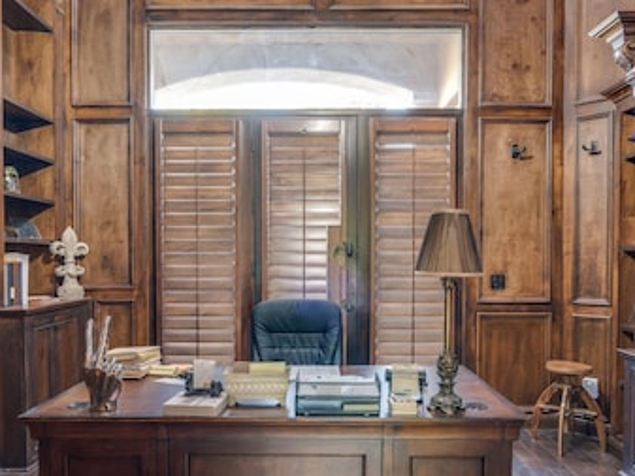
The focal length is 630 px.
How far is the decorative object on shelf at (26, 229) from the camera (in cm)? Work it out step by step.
Opposite edges: (4, 229), (39, 229)
True span ≈ 25.2 cm
Apparent span = 39 - 4 = 35 px
Depth = focal length * true span / apparent span = 630 * 25.2 / 35 = 453.6 cm
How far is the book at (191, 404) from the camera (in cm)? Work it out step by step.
Opposite edges: (163, 404), (227, 404)
True span ≈ 23.6 cm
Apparent span = 227 - 163 = 64 px
Depth = focal length * true span / apparent span = 630 * 23.6 / 64 = 232.3 cm
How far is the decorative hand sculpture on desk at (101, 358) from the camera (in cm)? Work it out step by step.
Opposite edges: (104, 315), (104, 413)
True span ≈ 36.0 cm
Apparent span = 413 - 315 = 98 px
Depth = focal length * true span / apparent span = 630 * 36.0 / 98 = 231.4 cm
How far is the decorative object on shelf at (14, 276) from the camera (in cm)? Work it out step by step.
Opposite edges: (16, 252), (15, 307)
True span ≈ 35.1 cm
Apparent span = sqrt((16 - 15)^2 + (307 - 252)^2) = 55 px
Depth = focal length * true span / apparent span = 630 * 35.1 / 55 = 402.1 cm
